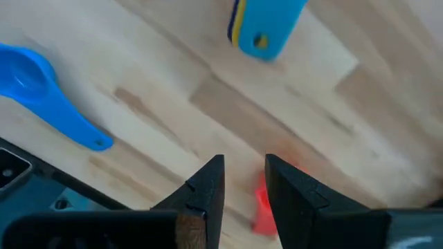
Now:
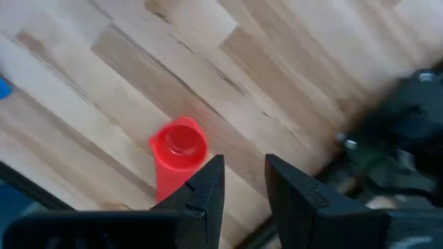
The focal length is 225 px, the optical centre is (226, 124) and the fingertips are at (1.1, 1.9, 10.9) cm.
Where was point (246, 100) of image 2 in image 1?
[355, 141]
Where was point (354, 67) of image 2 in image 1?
out of view
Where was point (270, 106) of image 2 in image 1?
[383, 145]
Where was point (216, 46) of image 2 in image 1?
[330, 89]
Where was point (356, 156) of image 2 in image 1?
out of view
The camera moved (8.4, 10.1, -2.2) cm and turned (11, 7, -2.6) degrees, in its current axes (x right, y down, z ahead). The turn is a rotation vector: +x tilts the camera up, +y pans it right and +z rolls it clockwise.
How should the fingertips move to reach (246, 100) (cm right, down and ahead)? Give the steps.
In image 1: (355, 141)
Lens distortion: small
Without the rotation = (355, 141) rotated by (-11, -7, 2.6) degrees = (323, 188)
Disparity in y = 188 - 100 = 88 px
Pixels from centre = 188 - 124 = 64 px
Depth = (focal length · move down - pixels from centre · move ahead) / disparity = (225 · 10.1 - 64 · (-2.2)) / 88 = (2272.5 - (-140.8)) / 88 = 2413.3 / 88 = 27.4 cm
Right of the camera = (x - centre x) · depth / focal length = (246 - 226) · 27.4 / 225 = 2.4 cm
Down from the camera = (y - centre y) · depth / focal length = (100 - 124) · 27.4 / 225 = -2.9 cm
Offset = (right, down, depth) - fingertips = (2.4, -2.9, 27.4) - (1.1, 1.9, 10.9) = (1.3, -4.8, 16.5) cm
Between the fingers? no
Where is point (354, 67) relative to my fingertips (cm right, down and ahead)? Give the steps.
In image 1: out of view, so can't triangulate
Depth by eye ≈ 26.4 cm
Right of the camera = (x - centre x) · depth / focal length = (354 - 226) · 26.4 / 225 = 15.0 cm
Down from the camera = (y - centre y) · depth / focal length = (67 - 124) · 26.4 / 225 = -6.7 cm
Offset = (right, down, depth) - fingertips = (15.0, -6.7, 26.4) - (1.1, 1.9, 10.9) = (13.9, -8.6, 15.5) cm
Between the fingers? no
